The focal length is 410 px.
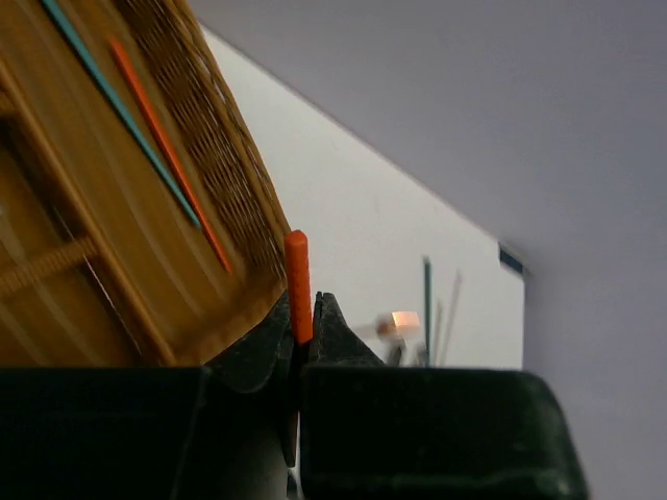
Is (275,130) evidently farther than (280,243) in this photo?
Yes

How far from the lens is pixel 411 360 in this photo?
0.511 meters

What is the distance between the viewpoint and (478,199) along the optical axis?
59.0cm

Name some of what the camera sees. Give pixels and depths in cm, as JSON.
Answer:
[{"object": "teal chopstick", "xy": [125, 118], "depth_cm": 29.3}, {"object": "wicker tray", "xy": [245, 224], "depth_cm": 33.3}]

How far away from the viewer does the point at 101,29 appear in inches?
11.44

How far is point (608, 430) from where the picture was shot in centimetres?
67.7

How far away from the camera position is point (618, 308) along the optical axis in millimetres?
720

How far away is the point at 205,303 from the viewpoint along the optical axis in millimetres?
323

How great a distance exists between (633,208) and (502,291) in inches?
9.22

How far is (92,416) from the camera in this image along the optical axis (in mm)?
32

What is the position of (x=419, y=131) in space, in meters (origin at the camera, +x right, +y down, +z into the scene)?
(0.106, -0.138, 0.461)

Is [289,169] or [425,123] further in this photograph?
[425,123]

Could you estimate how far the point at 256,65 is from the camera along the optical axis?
1.298 ft

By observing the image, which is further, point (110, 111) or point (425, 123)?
point (425, 123)

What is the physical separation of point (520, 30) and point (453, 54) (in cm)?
5.4

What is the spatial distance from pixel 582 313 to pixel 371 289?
0.516 meters

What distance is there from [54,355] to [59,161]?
12.2 centimetres

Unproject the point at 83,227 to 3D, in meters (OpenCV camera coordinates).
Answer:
(-0.136, -0.015, 0.228)
